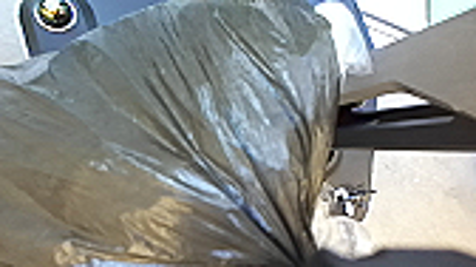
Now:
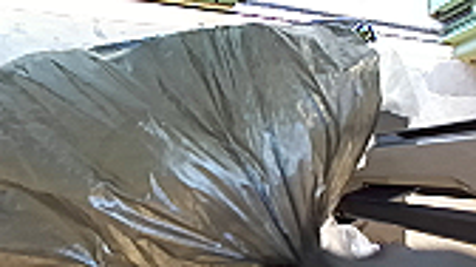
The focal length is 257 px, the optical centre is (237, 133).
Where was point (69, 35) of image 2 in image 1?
out of view
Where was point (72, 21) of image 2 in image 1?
out of view
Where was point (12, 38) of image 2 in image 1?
out of view
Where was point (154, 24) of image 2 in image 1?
out of view
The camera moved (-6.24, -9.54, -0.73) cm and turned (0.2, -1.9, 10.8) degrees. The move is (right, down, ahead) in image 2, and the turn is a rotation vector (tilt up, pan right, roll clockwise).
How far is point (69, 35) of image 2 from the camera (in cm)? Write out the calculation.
In image 1: out of view, so can't triangulate
Depth ≈ 66.7 cm
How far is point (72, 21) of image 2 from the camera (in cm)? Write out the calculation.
In image 1: out of view, so can't triangulate
Depth ≈ 67.7 cm
